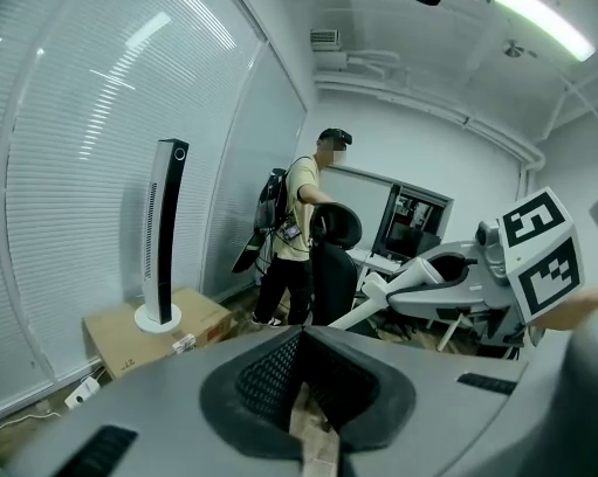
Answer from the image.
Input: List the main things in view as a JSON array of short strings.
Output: ["person", "backpack", "office chair", "tower fan", "cardboard box", "robot arm", "black and white square markers", "window blinds", "ceiling light"]
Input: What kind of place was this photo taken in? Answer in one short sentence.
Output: It is an indoor room that looks like an office or a lab.
Input: Let me know whether pixel (338, 304) is farther from the camera than 0.3 metres.
Output: Yep
Input: camera to pixel (446, 202) longer than camera to pixel (251, 326)?
Output: Yep
Input: Of pixel (382, 184) and pixel (183, 139), which is a longer way from the camera? Tell me briefly.
Output: Pixel (382, 184) sits farther back.
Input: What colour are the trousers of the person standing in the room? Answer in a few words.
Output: Black.
Input: Need depth of the backpack @ (270, 201) from the camera. A rough figure will do. Tell me briefly.
Output: Roughly 1.1 metres.
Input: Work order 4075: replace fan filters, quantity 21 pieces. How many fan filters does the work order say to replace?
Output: 21 pieces
